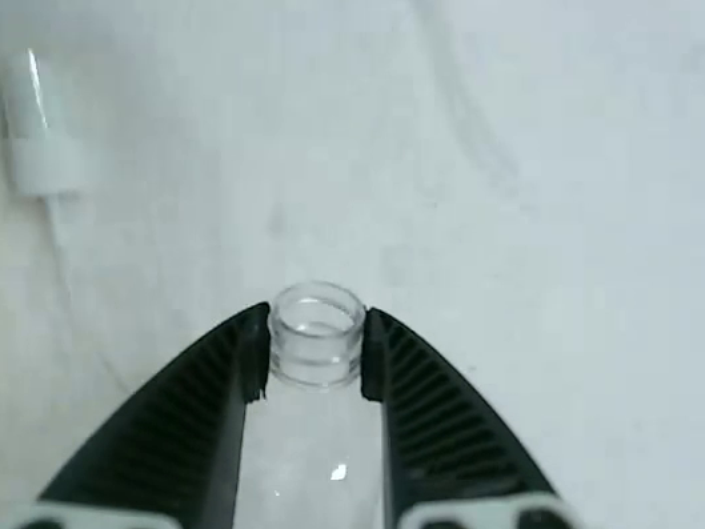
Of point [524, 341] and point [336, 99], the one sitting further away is point [524, 341].
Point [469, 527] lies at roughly 0.08 m from the camera.
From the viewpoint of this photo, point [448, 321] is 0.23 m away.
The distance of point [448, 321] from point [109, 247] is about 0.13 m.
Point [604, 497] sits 0.25 m from the camera.
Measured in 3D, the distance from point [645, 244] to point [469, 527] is 0.19 m.
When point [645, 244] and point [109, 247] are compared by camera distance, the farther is point [645, 244].
